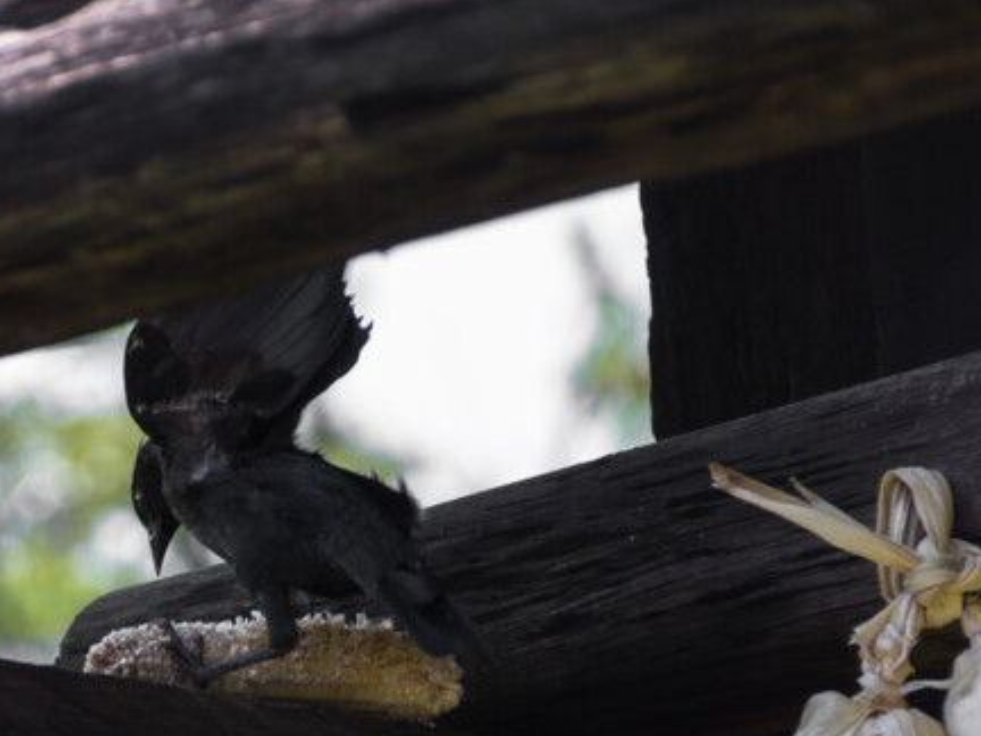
[request] What's the range from the camera to the black bird at (262, 473)?
[reply] 5.2 ft
[request] How long is the black bird at (262, 473) physically?
[reply] 0.8 ft
